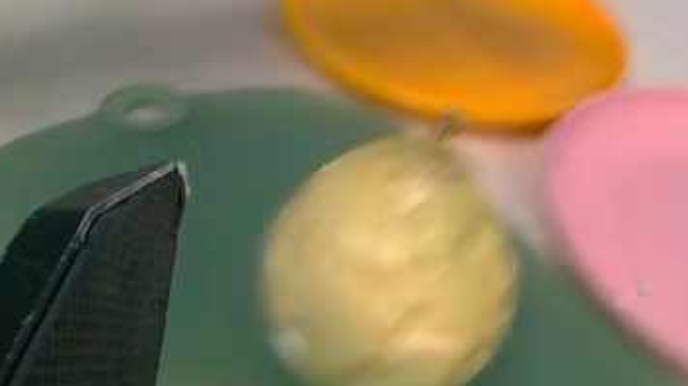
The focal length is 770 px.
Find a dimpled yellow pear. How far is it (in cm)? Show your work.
Pixel: (390, 262)
Edge pixels: (280, 352), (492, 211)
Size in the image = √((492 − 280)² + (352 − 211)²) = 255 px
Physical size ≈ 7.4 cm
Depth = focal length × physical size ÷ size in the image = 770 × 7.4 ÷ 255 = 22.3 cm
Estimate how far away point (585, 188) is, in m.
0.341
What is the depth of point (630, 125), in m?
0.385
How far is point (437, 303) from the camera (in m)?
0.205
